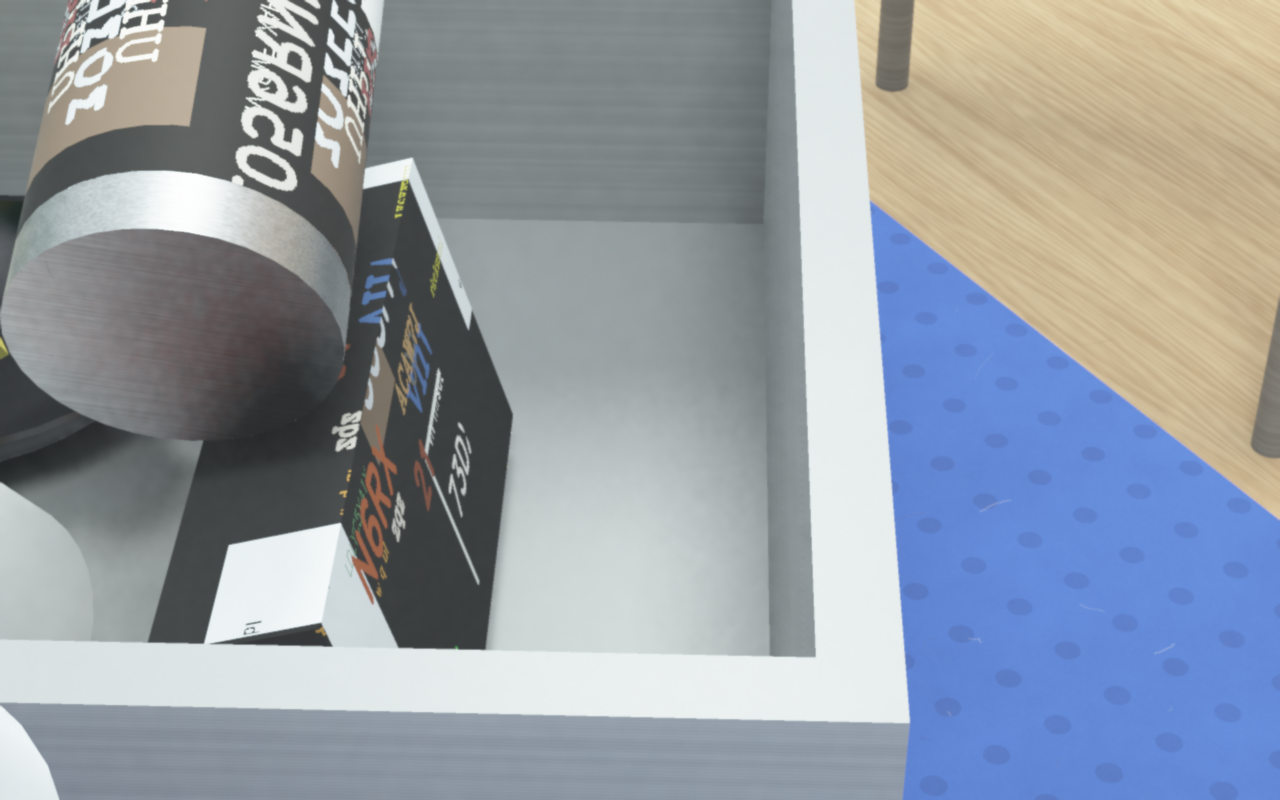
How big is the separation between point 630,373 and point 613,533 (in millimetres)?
71

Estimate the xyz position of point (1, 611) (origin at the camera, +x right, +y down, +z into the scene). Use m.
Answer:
(-0.131, 0.043, 0.502)

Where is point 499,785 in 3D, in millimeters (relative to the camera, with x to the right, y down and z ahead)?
(-22, 60, 381)

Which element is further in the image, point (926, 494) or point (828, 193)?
point (926, 494)

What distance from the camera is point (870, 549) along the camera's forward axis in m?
0.401

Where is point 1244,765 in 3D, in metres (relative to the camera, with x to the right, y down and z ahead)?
(0.147, 0.089, 0.596)

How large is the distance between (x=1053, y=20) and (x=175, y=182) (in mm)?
1765

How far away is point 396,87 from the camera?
0.752 metres

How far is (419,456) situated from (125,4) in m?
0.131

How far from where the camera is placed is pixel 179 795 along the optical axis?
1.263 feet

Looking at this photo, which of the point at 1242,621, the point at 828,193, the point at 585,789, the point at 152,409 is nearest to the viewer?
the point at 585,789

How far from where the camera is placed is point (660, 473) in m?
0.680

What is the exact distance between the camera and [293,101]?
0.509 meters

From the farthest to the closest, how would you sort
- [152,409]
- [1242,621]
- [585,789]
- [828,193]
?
1. [1242,621]
2. [152,409]
3. [828,193]
4. [585,789]

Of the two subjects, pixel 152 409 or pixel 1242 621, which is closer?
pixel 152 409

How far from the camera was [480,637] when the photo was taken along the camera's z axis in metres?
0.606

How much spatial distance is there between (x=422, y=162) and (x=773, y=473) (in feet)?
0.663

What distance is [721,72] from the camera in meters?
0.745

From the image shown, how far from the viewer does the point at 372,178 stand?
2.068 ft

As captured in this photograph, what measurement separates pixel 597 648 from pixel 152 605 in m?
0.117

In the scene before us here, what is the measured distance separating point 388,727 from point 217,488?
0.178m

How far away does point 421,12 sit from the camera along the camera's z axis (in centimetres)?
73.5

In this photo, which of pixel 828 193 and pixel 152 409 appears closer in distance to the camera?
pixel 828 193
